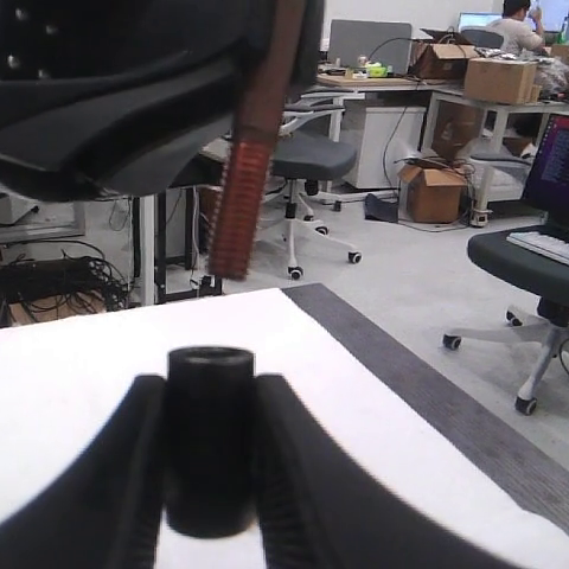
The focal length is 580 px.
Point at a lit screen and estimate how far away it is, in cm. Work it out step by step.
Position in the image: (562, 160)
Endpoints: (554, 115), (554, 213)
Size in pixels = 213 - 115 = 98 px
True size ≈ 30.6 cm
Depth = focal length · true size / size in pixels = 580 · 30.6 / 98 = 181.1 cm
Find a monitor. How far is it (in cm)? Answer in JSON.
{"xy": [368, 45], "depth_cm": 342.2}
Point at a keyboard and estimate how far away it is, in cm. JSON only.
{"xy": [555, 245], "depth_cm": 172.2}
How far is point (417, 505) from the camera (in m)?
0.462
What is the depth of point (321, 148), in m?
2.595
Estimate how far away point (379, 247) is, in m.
2.812
